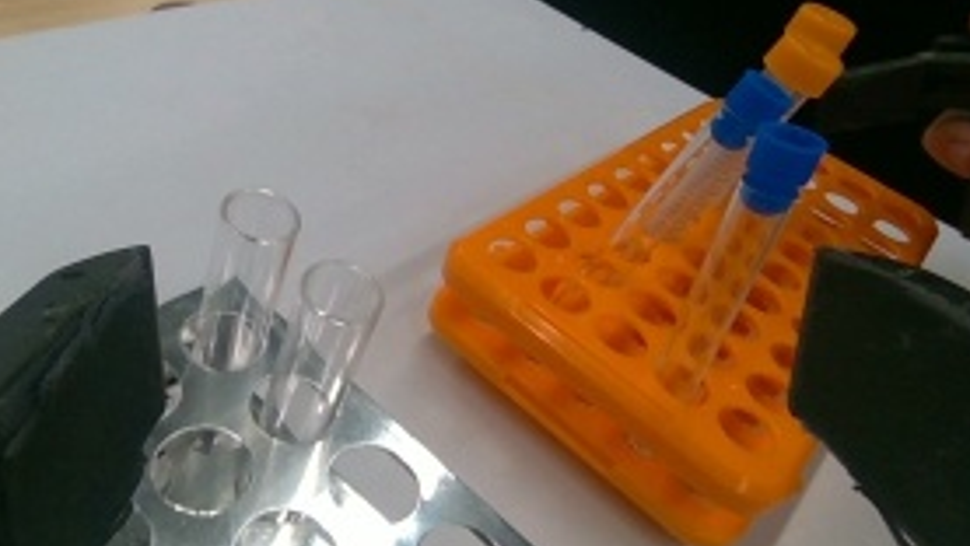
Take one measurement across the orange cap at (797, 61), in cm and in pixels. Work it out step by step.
Actual span: about 2.0 cm
Opposite edges: (775, 47), (830, 83)
Span in pixels = sqrt((830 - 775)^2 + (83 - 47)^2) = 66 px
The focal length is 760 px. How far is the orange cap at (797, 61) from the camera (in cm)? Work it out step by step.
Depth = focal length * actual span / span in pixels = 760 * 2.0 / 66 = 23.0 cm
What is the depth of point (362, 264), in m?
0.308
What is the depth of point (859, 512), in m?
0.273
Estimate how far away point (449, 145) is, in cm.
39.4
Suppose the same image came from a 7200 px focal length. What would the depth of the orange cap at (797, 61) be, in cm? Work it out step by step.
Depth = focal length * actual span / span in pixels = 7200 * 2.0 / 66 = 218.2 cm
